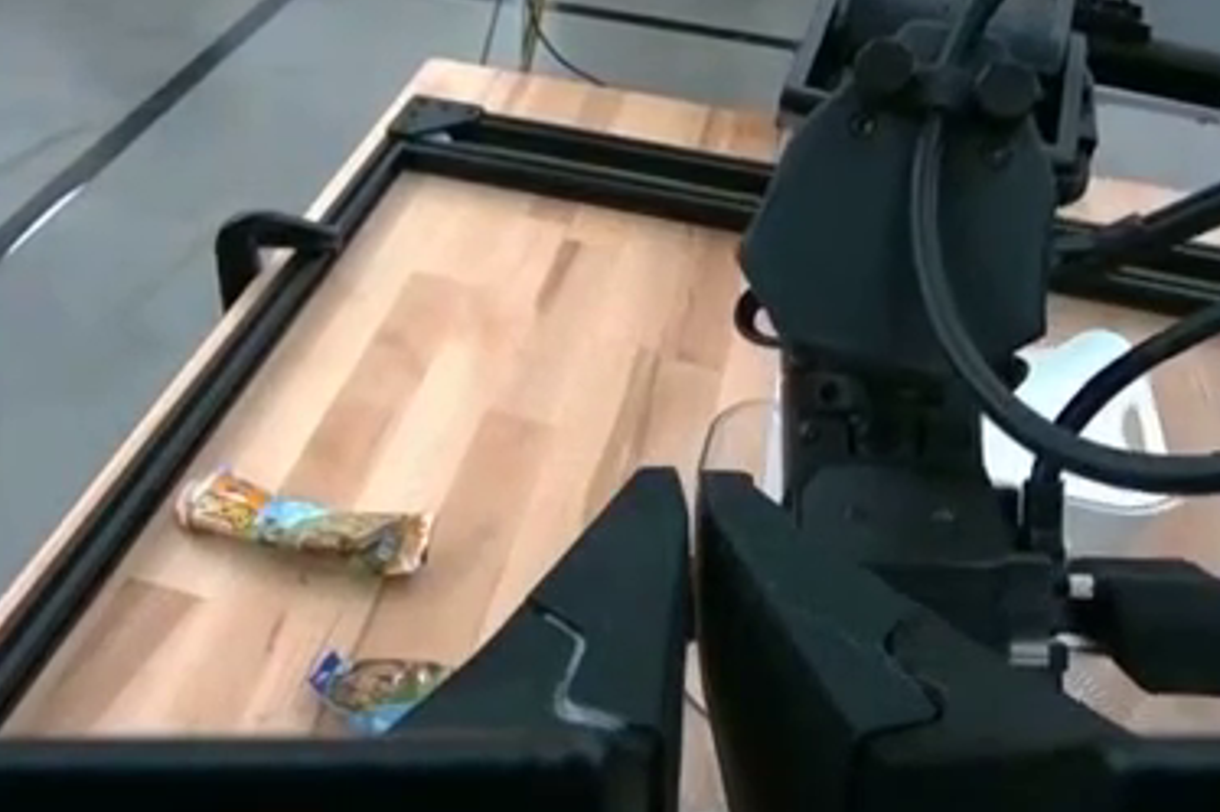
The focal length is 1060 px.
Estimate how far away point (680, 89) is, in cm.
274.9
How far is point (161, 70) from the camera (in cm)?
263.7
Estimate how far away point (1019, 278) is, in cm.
22.1
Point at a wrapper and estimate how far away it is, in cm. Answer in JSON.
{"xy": [233, 510], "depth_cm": 53.3}
